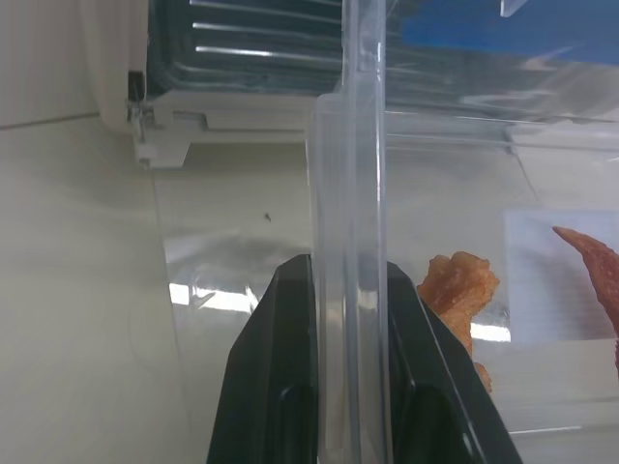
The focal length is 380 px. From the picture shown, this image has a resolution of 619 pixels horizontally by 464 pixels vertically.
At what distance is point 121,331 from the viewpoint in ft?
0.525

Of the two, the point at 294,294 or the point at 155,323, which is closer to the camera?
the point at 294,294

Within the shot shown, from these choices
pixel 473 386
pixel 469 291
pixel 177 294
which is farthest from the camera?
pixel 177 294

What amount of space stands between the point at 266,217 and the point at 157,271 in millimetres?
58

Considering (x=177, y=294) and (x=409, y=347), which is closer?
(x=409, y=347)

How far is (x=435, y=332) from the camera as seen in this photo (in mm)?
67

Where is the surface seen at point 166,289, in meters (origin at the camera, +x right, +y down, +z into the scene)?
(-0.064, 0.025, 0.171)

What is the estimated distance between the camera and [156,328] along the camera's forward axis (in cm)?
16.5

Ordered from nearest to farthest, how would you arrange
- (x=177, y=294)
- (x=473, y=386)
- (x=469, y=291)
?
(x=473, y=386) → (x=469, y=291) → (x=177, y=294)

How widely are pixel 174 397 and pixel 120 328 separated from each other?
3.7 cm

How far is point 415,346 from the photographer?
6.3 centimetres

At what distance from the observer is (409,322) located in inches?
2.64

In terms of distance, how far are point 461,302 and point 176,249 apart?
125 millimetres

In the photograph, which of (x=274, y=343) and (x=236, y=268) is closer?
(x=274, y=343)

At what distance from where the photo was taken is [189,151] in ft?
0.626

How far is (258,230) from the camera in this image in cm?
19.2

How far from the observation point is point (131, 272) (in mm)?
169

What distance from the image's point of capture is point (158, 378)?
0.521ft

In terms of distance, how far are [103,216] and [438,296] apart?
147mm

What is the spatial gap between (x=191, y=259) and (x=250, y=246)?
29 mm

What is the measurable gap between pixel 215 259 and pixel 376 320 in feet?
0.417

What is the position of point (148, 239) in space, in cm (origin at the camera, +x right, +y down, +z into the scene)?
(-7.4, 0.3, 17.5)

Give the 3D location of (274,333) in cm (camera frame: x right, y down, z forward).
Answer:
(-0.6, 1.7, 6.5)
